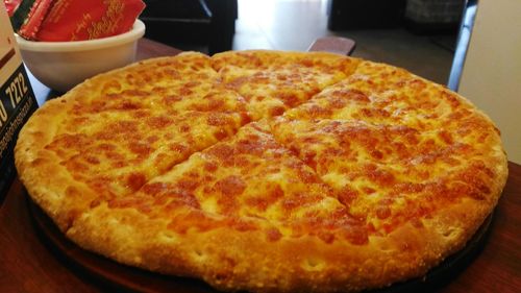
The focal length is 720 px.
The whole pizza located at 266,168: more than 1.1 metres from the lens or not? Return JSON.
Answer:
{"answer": false}
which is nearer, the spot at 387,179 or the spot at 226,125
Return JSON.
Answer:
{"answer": "spot at 387,179"}
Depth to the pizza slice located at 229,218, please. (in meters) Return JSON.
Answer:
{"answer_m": 0.417}
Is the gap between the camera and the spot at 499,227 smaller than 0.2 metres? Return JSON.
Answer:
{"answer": false}
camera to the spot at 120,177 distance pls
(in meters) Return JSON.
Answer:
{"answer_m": 0.465}
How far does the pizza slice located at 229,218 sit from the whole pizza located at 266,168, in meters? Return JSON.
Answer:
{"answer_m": 0.070}
